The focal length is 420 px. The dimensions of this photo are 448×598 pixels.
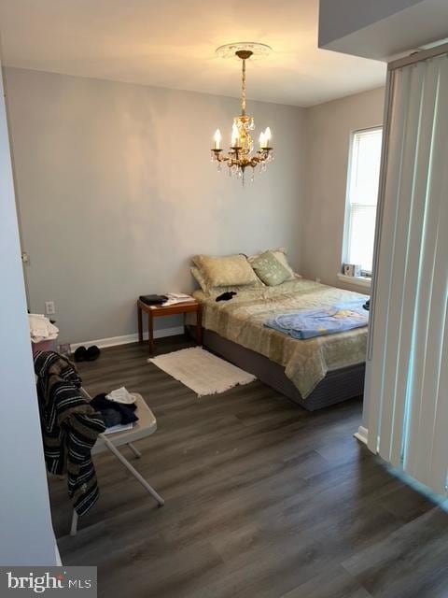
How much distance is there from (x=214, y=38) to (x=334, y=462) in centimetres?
293

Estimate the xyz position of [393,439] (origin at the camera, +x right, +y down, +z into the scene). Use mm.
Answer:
(951, 788, 2336)

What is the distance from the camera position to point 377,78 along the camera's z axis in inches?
158

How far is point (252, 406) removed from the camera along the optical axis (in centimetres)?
317

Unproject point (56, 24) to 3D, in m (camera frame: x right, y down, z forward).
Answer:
(-1.08, -1.77, 2.69)

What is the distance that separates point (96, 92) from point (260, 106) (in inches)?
75.7

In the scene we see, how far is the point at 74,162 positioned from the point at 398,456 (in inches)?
143

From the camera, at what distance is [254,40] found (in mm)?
2980

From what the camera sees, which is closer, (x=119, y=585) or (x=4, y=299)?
(x=4, y=299)

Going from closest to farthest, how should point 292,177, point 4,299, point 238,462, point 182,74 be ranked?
point 4,299
point 238,462
point 182,74
point 292,177

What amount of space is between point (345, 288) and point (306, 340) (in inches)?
82.5

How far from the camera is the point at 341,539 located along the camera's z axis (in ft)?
6.32

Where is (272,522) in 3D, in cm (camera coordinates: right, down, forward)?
(23, 109, 203)

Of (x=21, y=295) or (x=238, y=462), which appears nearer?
(x=21, y=295)

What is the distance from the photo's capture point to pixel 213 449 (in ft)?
8.61

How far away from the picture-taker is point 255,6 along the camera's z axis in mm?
2439

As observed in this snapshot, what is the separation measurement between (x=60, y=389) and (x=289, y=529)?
126cm

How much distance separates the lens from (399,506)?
84.1 inches

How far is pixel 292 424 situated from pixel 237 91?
3418 millimetres

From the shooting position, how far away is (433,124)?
195 cm

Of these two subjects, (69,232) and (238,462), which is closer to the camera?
(238,462)

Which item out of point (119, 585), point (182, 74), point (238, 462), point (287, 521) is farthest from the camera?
point (182, 74)

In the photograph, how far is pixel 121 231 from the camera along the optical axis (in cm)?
430
